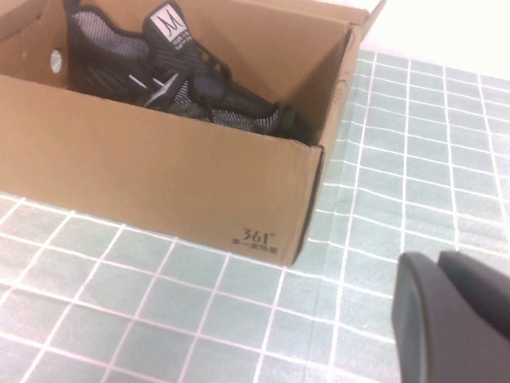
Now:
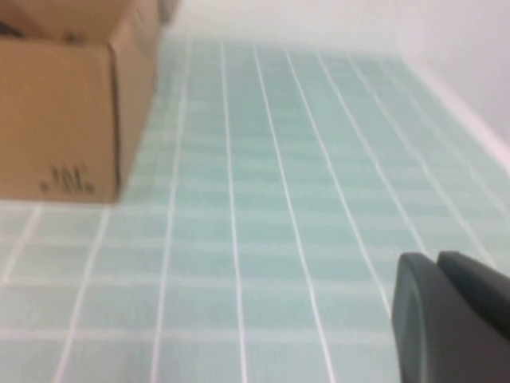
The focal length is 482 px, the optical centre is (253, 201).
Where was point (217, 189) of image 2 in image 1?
[388, 263]
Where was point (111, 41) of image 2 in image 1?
[323, 142]
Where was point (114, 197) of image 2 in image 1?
[292, 262]
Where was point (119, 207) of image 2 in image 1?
[294, 271]
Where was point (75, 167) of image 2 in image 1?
[265, 233]
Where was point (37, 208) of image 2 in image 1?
[226, 257]
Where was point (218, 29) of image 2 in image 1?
[408, 51]
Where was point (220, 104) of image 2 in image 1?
[400, 151]
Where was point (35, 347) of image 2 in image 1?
out of view
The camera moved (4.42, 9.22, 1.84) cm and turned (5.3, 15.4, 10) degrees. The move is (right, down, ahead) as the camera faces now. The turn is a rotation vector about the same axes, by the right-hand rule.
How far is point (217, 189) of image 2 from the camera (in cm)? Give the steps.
Same point in image 1: (388, 263)
Lens distortion: small
Without the rotation = (388, 263) rotated by (-5.3, -15.4, -10) degrees = (269, 293)
Parallax in y = 293 − 189 = 104 px
Pixels from centre = 293 − 201 = 92 px
Depth = (focal length × move down − pixels from centre × move ahead) ÷ parallax = (482 × 9.22 − 92 × 1.84) ÷ 104 = (4444.04 − 169.28) ÷ 104 = 4274.76 ÷ 104 = 41.1 cm
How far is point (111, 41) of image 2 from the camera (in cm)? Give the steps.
Same point in image 1: (323, 142)
Lens distortion: small
Without the rotation = (323, 142) rotated by (-5.3, -15.4, -10) degrees = (186, 187)
Parallax in y = 187 − 41 = 146 px
Pixels from centre = 187 − 201 = -14 px
Depth = (focal length × move down − pixels from centre × move ahead) ÷ parallax = (482 × 9.22 − (-14) × 1.84) ÷ 146 = (4444.04 − (-25.76)) ÷ 146 = 4469.8 ÷ 146 = 30.6 cm
